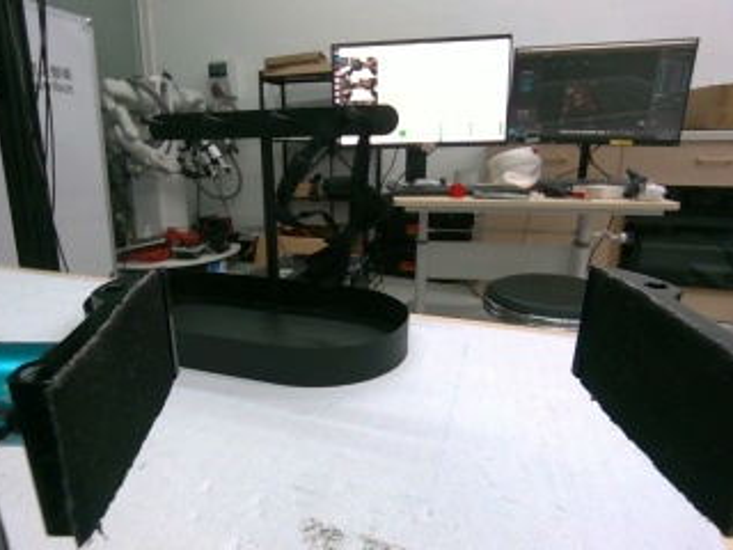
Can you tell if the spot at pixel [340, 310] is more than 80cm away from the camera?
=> no
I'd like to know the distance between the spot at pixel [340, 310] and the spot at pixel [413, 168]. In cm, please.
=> 153cm
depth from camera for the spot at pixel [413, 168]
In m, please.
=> 1.94m
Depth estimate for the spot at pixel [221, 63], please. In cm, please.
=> 337cm
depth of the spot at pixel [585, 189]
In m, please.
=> 1.60m
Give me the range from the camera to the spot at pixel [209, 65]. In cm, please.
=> 340cm
